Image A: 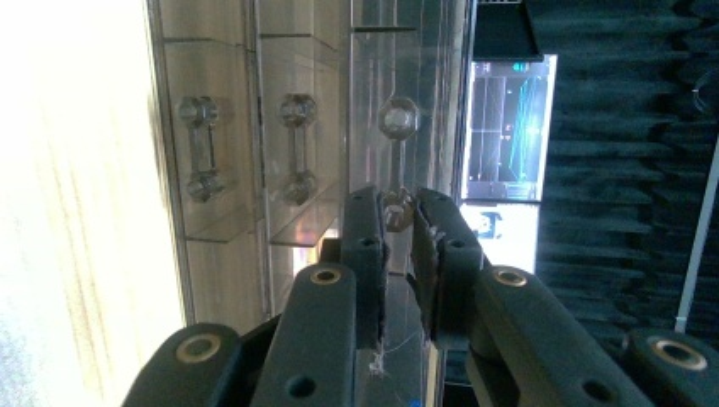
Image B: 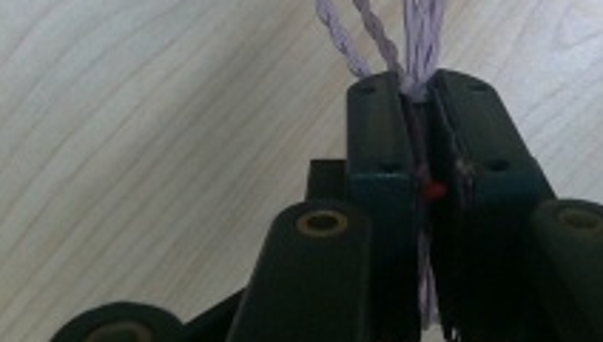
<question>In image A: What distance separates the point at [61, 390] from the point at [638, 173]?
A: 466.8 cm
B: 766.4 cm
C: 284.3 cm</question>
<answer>C</answer>
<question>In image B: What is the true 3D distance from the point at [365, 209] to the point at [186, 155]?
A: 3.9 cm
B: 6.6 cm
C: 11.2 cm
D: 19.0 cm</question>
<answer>C</answer>
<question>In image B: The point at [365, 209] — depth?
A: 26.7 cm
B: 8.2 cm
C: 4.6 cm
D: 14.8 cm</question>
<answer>B</answer>
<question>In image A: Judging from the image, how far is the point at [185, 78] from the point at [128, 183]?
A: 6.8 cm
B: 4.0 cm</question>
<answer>B</answer>
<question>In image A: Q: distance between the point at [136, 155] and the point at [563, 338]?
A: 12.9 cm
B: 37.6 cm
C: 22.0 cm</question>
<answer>A</answer>
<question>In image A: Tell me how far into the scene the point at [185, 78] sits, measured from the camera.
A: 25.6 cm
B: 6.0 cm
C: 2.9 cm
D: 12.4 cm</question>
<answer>D</answer>
